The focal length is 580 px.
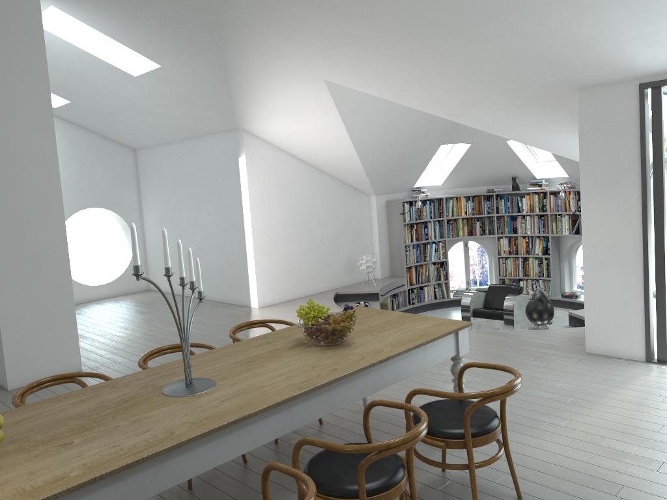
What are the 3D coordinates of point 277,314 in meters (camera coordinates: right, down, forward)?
(-0.77, 1.13, 7.96)

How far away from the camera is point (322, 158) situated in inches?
344

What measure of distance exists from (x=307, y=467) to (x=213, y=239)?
6756 mm

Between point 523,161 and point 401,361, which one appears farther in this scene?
point 523,161

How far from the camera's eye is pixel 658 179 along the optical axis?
486cm

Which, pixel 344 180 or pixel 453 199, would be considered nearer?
pixel 344 180

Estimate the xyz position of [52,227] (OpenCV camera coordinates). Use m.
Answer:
(-2.83, -0.05, 5.81)

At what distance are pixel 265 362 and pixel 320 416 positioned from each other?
0.50 meters

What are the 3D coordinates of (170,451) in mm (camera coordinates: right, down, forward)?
(-645, 869, 2292)

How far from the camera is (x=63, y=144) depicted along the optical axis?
9.73 m

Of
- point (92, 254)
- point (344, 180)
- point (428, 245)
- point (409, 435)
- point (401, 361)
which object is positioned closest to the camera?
point (409, 435)

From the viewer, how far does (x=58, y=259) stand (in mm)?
5861

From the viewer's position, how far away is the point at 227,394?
2.77 metres

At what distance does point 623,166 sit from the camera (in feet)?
16.5

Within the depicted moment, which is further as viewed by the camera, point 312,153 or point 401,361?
point 312,153

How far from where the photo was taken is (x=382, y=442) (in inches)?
90.8

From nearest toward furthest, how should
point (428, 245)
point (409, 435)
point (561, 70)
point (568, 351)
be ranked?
point (409, 435), point (561, 70), point (568, 351), point (428, 245)

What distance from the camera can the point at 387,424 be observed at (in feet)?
13.7

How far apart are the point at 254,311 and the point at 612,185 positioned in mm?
5041

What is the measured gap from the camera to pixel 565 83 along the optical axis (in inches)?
205

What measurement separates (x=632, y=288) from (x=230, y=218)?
5.58 metres

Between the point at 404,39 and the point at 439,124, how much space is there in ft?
12.1

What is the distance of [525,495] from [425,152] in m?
6.82
